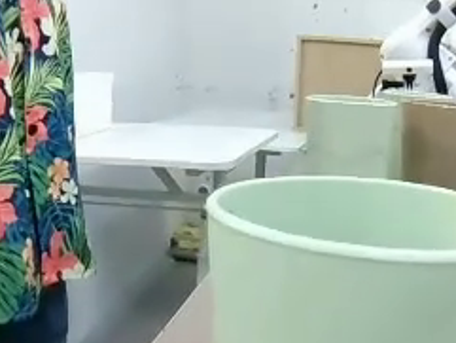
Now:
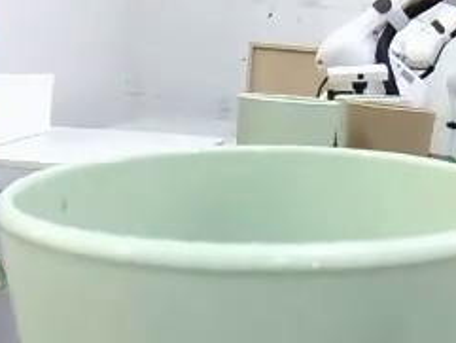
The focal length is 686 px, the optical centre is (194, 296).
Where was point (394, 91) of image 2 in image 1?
[443, 87]
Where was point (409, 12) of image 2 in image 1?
out of view
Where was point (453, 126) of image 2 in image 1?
out of view
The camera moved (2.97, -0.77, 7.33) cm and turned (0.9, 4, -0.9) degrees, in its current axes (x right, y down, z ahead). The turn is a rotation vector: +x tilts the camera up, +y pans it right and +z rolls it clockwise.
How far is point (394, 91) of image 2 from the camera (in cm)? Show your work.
In image 1: (443, 87)
Lens distortion: too large to triangulate
Depth by eye ~ 87.8 cm
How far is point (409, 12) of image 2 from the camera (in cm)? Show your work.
In image 1: out of view, so can't triangulate
Depth by eye ~ 85.9 cm
